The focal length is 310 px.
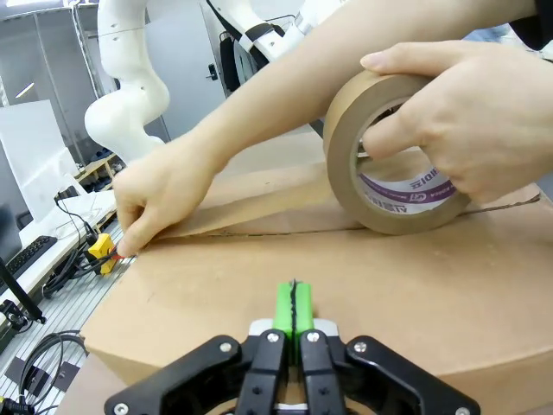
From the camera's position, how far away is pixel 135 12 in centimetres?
49.8

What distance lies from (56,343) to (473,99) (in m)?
0.725

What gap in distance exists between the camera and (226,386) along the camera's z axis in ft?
0.359

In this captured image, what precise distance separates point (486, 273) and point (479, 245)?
28 millimetres

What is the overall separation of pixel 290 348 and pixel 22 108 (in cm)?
112.7

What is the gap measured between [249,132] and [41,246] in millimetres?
908

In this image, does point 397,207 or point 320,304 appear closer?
point 320,304

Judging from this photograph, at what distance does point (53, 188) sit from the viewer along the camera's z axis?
2.683ft

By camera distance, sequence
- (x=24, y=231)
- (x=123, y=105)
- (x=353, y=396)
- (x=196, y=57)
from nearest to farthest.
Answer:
(x=353, y=396) < (x=123, y=105) < (x=24, y=231) < (x=196, y=57)

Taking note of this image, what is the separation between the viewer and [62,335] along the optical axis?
0.490 meters

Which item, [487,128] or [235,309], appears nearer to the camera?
[487,128]

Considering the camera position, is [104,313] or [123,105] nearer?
[104,313]

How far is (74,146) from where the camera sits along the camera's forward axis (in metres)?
2.677

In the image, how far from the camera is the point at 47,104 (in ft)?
3.257

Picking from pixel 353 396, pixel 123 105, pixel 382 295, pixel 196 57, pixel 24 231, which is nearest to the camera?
pixel 353 396

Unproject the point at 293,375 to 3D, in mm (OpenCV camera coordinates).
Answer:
(8, 72, 127)

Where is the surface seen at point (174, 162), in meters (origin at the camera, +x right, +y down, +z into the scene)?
(-0.084, -0.044, 0.241)

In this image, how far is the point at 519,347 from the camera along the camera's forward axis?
0.105 m

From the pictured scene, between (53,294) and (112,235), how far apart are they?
275mm

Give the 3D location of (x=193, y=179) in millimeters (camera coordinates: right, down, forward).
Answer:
(-67, -29, 243)

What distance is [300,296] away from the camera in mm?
154

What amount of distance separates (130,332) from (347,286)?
0.463 feet

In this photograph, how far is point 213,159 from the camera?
247 mm
